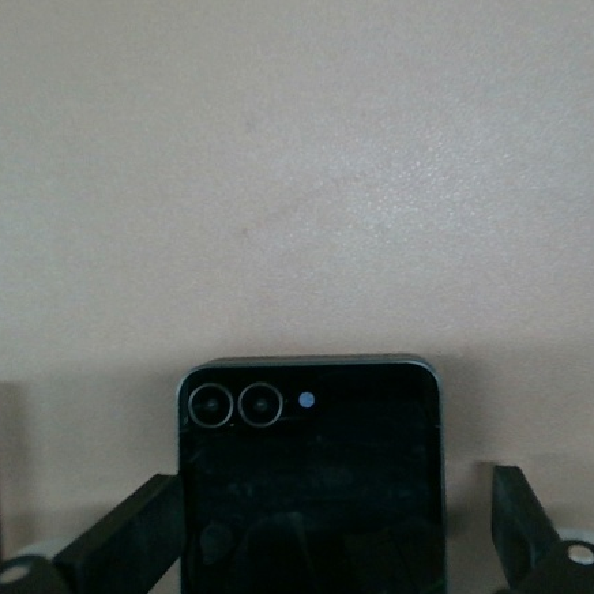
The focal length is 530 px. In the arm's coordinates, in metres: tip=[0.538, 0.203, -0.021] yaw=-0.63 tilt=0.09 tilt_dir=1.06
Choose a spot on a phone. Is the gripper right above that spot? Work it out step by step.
Phone: pixel (309, 457)
Spot straight below the gripper: (337, 478)
Offset right in the image: about -0.005 m
Offset up in the image: about 0.015 m
Image right, in the arm's axes = (cos(yaw), sin(yaw)) = (cos(-0.63), sin(-0.63)) = (0.808, -0.589)
Image up, in the arm's axes = (-sin(yaw), cos(yaw)) = (0.589, 0.808)
Move = offset right * image right + offset up * image up = -0.005 * (0.808, -0.589) + 0.015 * (0.589, 0.808) = (0.005, 0.015) m
New position = tip + move = (0.538, 0.203) + (0.005, 0.015) = (0.543, 0.218) m
Length of the move = sqrt(0.005^2 + 0.015^2) = 0.016 m
Lined up (within 0.02 m)? 0.016 < 0.02, so yes
